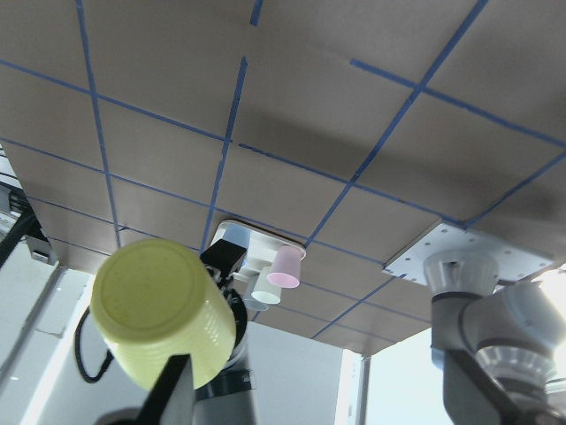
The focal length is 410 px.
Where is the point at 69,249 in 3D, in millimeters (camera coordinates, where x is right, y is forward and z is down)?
(-698, 1331, 119)

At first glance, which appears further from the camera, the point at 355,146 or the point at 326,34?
the point at 355,146

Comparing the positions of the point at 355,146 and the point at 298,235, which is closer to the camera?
the point at 355,146

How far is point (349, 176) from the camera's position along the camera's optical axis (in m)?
0.750

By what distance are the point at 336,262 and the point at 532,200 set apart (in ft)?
1.532

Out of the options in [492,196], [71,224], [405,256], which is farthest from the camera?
[71,224]

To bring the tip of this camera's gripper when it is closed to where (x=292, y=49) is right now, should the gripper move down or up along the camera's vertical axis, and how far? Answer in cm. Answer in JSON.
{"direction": "up", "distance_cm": 27.9}

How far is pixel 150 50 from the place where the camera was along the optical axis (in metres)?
0.608

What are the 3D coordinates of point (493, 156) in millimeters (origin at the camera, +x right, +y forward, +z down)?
(325, 638, -87)

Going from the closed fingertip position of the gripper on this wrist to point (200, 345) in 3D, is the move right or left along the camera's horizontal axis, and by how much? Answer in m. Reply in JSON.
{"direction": "left", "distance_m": 0.068}

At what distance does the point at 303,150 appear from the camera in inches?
28.30

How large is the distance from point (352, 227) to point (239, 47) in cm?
46.3

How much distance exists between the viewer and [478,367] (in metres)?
0.130

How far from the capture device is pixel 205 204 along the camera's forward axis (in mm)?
935

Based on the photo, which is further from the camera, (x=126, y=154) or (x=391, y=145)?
(x=126, y=154)

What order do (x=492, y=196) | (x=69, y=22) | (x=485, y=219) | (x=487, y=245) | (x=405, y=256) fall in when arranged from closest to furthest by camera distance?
(x=69, y=22) < (x=492, y=196) < (x=485, y=219) < (x=487, y=245) < (x=405, y=256)

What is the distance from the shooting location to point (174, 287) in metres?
0.266

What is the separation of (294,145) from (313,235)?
294 millimetres

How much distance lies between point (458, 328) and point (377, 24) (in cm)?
55.2

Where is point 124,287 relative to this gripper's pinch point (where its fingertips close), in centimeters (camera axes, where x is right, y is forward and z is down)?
(-11.5, 10.4, -1.0)

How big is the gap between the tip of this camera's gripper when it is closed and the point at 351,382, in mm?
2002

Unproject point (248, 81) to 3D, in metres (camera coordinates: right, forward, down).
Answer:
(-0.054, 0.618, -0.197)

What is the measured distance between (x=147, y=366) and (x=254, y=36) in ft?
1.461

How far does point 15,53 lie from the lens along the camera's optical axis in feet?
2.191

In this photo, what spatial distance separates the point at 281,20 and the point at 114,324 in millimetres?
429

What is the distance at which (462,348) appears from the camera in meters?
0.741

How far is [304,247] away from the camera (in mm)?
1005
